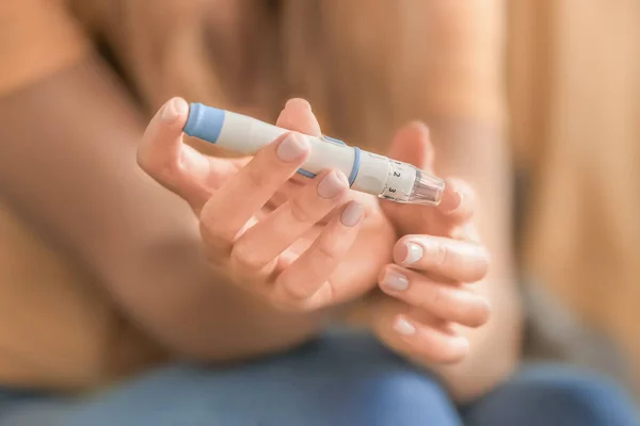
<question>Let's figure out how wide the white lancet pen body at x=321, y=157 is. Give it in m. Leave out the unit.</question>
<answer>0.017</answer>
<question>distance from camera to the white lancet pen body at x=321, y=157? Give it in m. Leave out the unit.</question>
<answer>0.402</answer>
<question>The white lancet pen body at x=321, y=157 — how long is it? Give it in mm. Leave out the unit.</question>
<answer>110</answer>
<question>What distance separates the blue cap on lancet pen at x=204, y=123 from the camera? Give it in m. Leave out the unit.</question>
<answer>0.381</answer>
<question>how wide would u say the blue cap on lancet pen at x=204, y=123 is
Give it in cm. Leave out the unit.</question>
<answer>1.4</answer>
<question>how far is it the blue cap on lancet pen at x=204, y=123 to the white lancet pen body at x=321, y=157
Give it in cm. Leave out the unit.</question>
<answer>5.1</answer>
